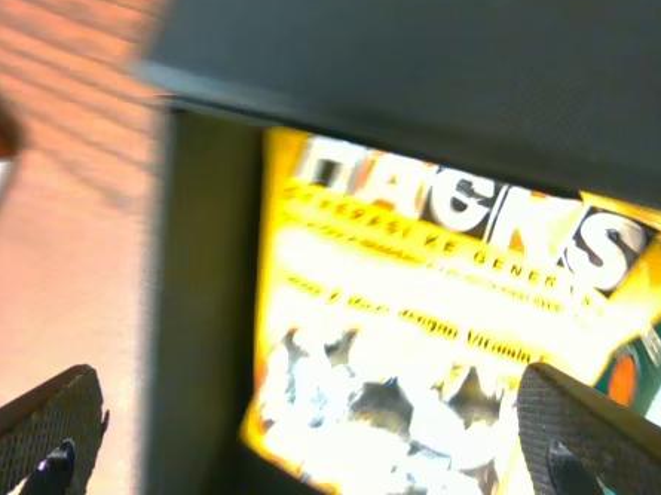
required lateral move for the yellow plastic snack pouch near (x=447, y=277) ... right
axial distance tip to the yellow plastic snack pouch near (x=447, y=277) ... 4 cm
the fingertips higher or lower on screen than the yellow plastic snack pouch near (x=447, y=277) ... lower
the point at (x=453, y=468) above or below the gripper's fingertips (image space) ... below
